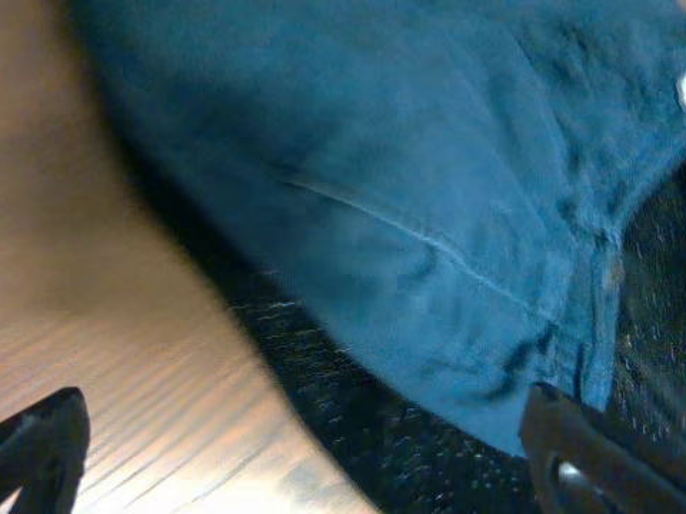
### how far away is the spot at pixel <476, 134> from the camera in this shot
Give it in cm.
24

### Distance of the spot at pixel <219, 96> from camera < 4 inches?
No.

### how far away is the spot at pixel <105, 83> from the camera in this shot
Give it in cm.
19

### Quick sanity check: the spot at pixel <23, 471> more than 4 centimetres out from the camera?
Yes.

